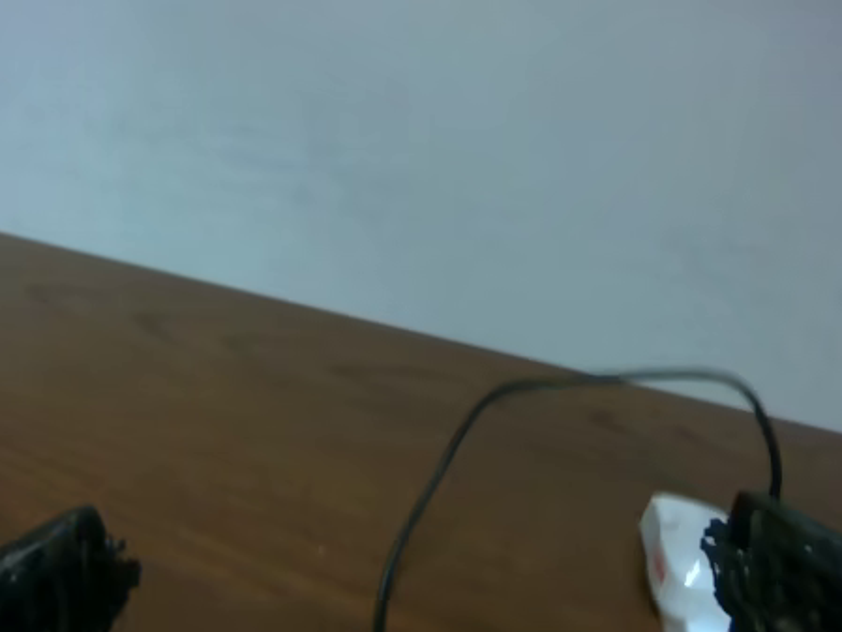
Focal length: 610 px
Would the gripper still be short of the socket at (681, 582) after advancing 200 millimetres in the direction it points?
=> No.
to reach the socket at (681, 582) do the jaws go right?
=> Yes.
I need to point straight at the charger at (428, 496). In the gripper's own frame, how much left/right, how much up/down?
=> Right 1.5 centimetres, then down 19.5 centimetres.
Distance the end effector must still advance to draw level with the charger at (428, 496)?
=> 25.3 centimetres.
